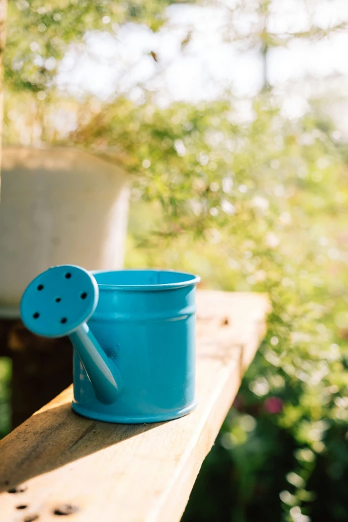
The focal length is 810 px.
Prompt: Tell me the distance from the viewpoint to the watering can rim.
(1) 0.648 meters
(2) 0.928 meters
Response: (1)

